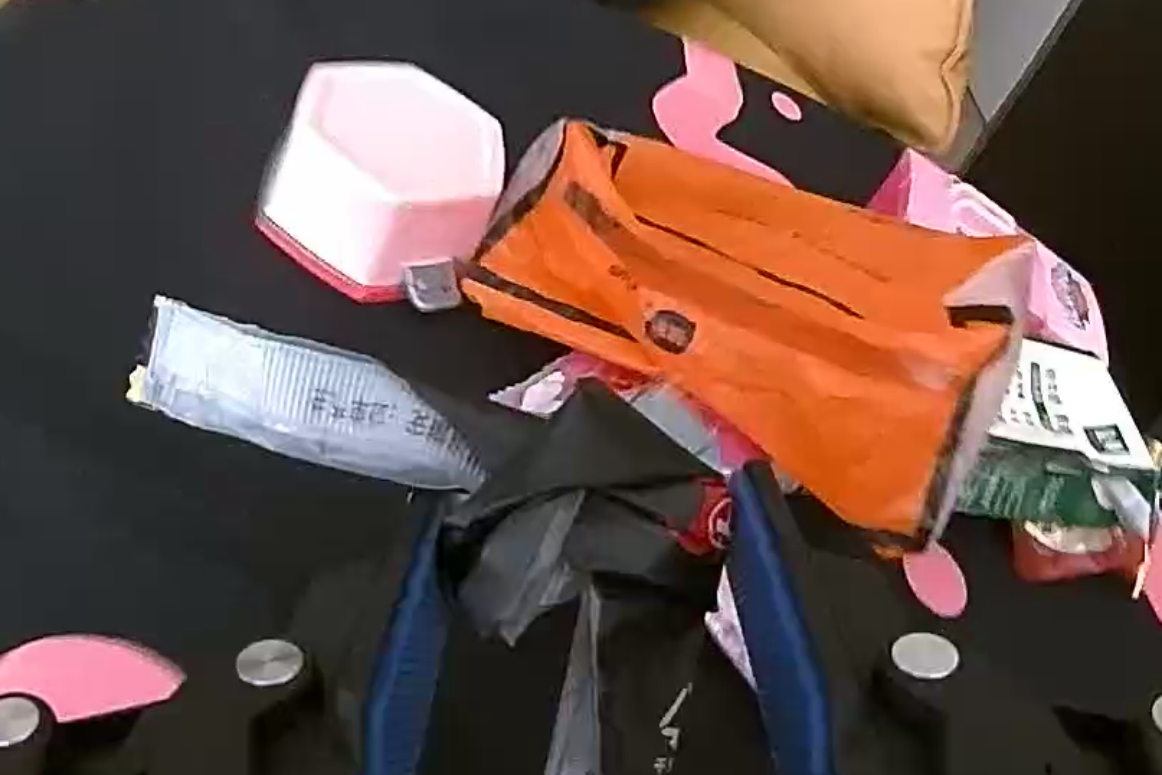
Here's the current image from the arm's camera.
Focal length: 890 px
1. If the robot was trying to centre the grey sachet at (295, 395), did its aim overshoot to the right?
Yes.
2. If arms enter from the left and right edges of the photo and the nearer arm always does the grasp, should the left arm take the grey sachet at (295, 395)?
Yes.
